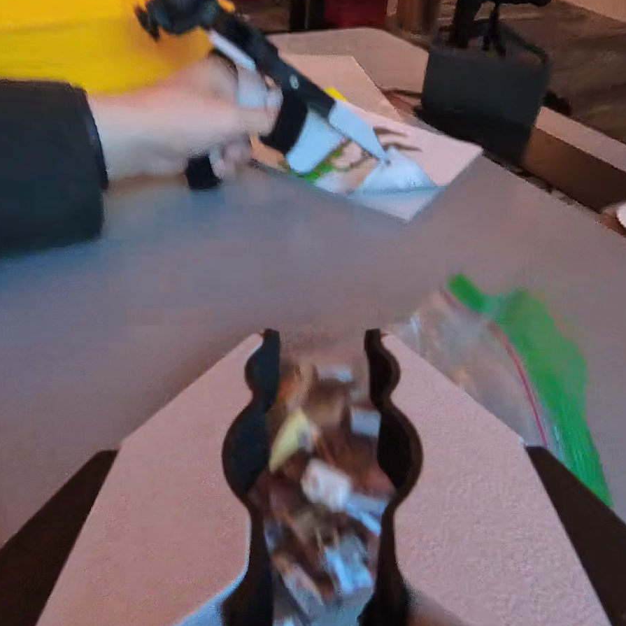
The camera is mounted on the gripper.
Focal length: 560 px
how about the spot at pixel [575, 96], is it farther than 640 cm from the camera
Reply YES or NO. NO.
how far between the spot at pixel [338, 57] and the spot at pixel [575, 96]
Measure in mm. 2817 mm.
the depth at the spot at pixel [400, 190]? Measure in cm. 49.9 cm.
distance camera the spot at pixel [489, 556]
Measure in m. 0.071 m.
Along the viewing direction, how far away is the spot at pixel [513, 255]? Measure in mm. 434 mm.
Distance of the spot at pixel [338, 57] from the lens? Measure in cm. 77.8 cm.
